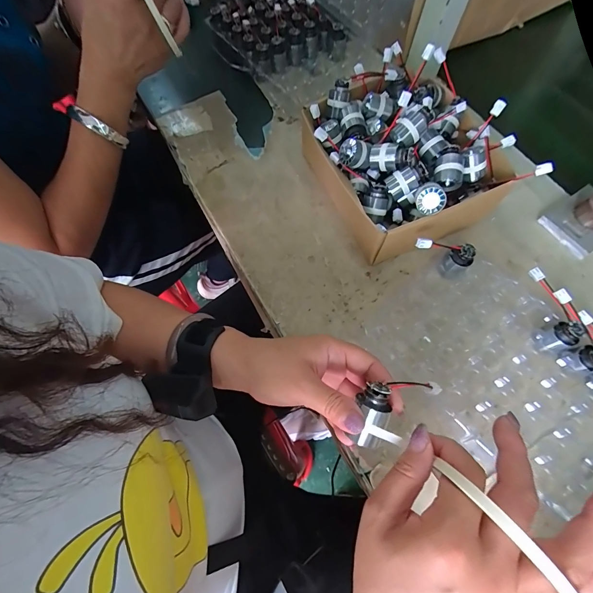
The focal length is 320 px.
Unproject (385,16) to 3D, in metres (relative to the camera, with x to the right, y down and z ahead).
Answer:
(0.147, -0.466, 0.554)

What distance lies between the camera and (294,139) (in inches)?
19.09

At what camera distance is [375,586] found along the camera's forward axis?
0.173m

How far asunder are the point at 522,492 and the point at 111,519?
236 millimetres

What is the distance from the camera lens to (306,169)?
46.5 centimetres

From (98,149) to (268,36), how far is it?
0.335m

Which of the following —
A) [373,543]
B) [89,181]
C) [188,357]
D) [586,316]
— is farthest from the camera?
[89,181]

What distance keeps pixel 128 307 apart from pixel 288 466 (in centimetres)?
36.5

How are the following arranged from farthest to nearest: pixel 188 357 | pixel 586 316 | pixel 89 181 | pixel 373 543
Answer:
pixel 89 181 → pixel 586 316 → pixel 188 357 → pixel 373 543

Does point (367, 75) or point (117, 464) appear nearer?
point (117, 464)

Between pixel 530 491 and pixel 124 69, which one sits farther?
pixel 124 69

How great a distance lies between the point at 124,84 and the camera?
35.7 centimetres

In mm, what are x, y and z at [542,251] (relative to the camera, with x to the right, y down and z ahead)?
(314, -56, 424)

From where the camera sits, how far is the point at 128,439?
20.7 centimetres

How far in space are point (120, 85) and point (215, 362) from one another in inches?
12.91

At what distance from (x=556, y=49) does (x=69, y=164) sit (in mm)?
968

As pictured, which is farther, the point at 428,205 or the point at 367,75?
the point at 367,75

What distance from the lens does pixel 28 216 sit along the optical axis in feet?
1.214

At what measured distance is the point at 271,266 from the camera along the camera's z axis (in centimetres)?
40.5

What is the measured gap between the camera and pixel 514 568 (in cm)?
16.4

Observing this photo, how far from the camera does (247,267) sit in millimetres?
407

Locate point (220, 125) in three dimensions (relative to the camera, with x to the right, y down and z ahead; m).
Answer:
(-0.118, -0.261, 0.497)

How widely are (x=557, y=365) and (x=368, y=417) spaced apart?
265 mm
